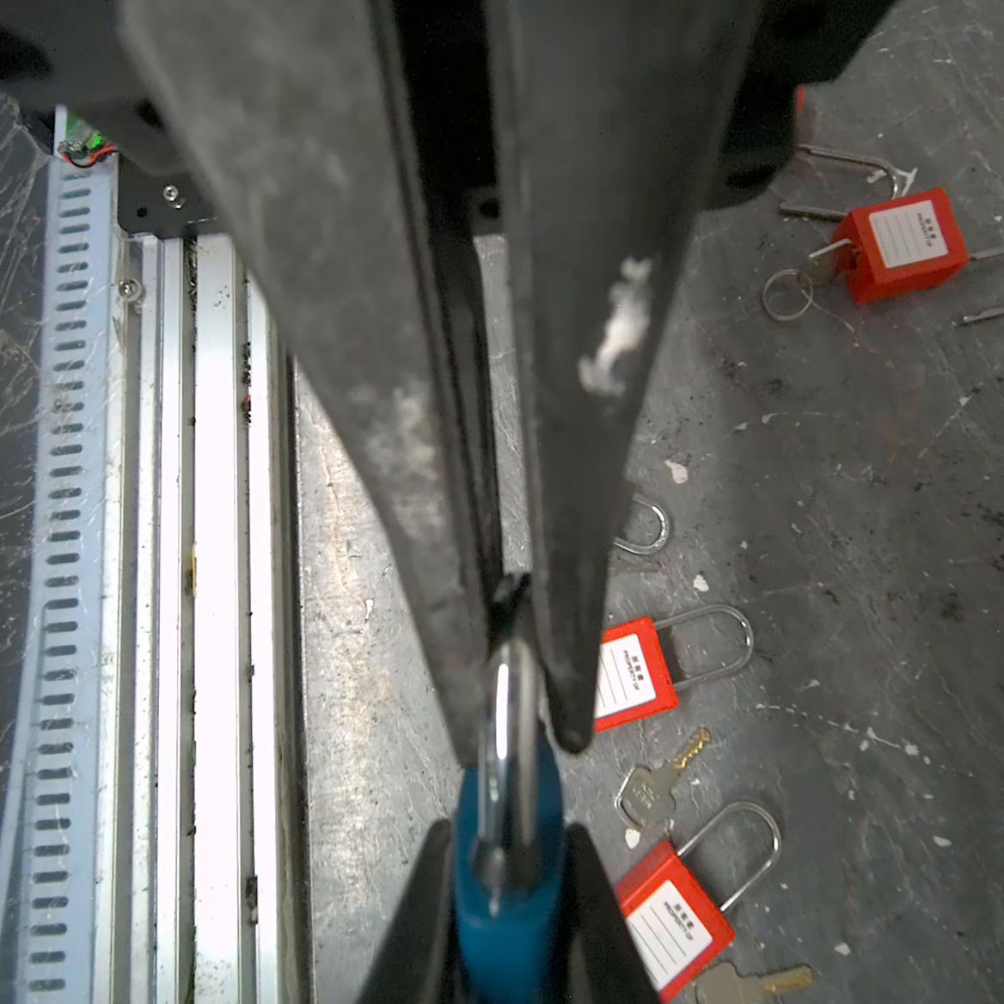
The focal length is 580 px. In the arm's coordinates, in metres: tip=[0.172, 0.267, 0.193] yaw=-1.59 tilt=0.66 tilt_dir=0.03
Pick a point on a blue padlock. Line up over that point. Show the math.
Blue padlock: at (503, 892)
Spot straight below the gripper: (517, 709)
Offset right in the picture ≈ 0.002 m
Offset up in the picture ≈ 0.006 m, after correcting for the viewing angle (in raw pixels, the point is below the landing spot)
Picture right, in the arm's axes = (cos(yaw), sin(yaw)) = (cos(-1.59), sin(-1.59)) = (-0.019, -1.000)
Picture up, in the arm's axes = (-sin(yaw), cos(yaw)) = (1.000, -0.019)
Move = offset right * picture right + offset up * picture up = 0.002 * (-0.019, -1.000) + 0.006 * (1.000, -0.019) = (0.006, -0.002) m
New position = tip + move = (0.172, 0.267) + (0.006, -0.002) = (0.178, 0.265) m
Length of the move = sqrt(0.006^2 + (-0.002)^2) = 0.006 m
Lined up before the move (within 0.02 m)? 0.006 < 0.02, so yes
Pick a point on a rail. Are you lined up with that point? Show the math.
Rail: at (166, 626)
Spot straight below the gripper: (517, 709)
Offset right in the picture ≈ -0.175 m
Offset up in the picture ≈ 0.038 m
Picture right, in the arm's axes = (cos(yaw), sin(yaw)) = (cos(-1.59), sin(-1.59)) = (-0.019, -1.000)
Picture up, in the arm's axes = (-sin(yaw), cos(yaw)) = (1.000, -0.019)
Move = offset right * picture right + offset up * picture up = -0.175 * (-0.019, -1.000) + 0.038 * (1.000, -0.019) = (0.041, 0.174) m
New position = tip + move = (0.172, 0.267) + (0.041, 0.174) = (0.213, 0.441) m
Length of the move = sqrt(0.041^2 + 0.174^2) = 0.179 m
Lined up (within 0.02 m)? 0.179 >= 0.02, so no
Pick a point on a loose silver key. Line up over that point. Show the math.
Loose silver key: at (651, 792)
Spot straight below the gripper: (517, 709)
Offset right in the picture ≈ 0.061 m
Offset up in the picture ≈ -0.034 m
Picture right, in the arm's axes = (cos(yaw), sin(yaw)) = (cos(-1.59), sin(-1.59)) = (-0.019, -1.000)
Picture up, in the arm's axes = (-sin(yaw), cos(yaw)) = (1.000, -0.019)
Move = offset right * picture right + offset up * picture up = 0.061 * (-0.019, -1.000) + (-0.034) * (1.000, -0.019) = (-0.035, -0.060) m
New position = tip + move = (0.172, 0.267) + (-0.035, -0.060) = (0.137, 0.207) m
Length of the move = sqrt((-0.035)^2 + (-0.060)^2) = 0.069 m
Lined up before the move (within 0.02 m)? 0.069 >= 0.02, so no
